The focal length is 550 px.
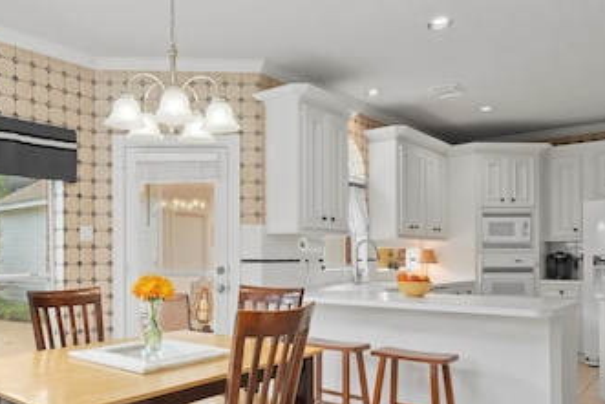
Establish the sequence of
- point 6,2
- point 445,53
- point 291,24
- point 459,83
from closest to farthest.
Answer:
point 6,2 < point 291,24 < point 445,53 < point 459,83

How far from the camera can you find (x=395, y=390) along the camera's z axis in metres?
3.25

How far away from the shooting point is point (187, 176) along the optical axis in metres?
4.17

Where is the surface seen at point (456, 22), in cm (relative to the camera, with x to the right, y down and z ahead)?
(94, -112, 390)

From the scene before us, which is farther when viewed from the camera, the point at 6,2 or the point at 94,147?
the point at 94,147

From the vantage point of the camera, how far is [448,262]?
6854 mm

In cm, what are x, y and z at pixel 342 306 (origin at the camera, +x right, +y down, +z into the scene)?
(26, 73, 385)

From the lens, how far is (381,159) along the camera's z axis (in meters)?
5.87

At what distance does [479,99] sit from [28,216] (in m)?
4.36

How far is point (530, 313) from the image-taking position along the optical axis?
120 inches

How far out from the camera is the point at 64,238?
375 cm

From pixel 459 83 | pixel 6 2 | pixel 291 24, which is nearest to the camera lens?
pixel 6 2

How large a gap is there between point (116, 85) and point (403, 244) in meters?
3.53

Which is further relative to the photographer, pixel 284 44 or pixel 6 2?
pixel 284 44

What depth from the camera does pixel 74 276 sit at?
3.77 metres

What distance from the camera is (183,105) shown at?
2.19m

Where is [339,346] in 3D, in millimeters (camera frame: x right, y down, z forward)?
(205, 871, 3325)

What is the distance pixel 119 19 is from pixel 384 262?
3.85m

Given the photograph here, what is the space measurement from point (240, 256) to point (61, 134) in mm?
1593

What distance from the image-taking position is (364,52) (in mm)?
4346

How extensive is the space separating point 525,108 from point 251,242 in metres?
3.58

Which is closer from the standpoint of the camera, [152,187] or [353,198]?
[152,187]

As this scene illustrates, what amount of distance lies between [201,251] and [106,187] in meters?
0.87
